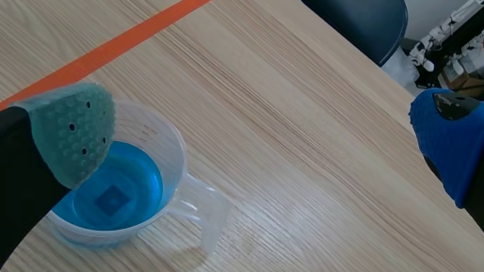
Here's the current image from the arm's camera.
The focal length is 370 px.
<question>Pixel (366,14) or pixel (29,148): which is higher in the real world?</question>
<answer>pixel (29,148)</answer>
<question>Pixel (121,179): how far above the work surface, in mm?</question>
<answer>20</answer>
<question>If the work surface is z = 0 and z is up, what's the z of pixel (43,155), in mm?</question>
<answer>236</answer>
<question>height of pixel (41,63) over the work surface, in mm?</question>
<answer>0</answer>
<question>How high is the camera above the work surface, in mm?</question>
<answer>335</answer>
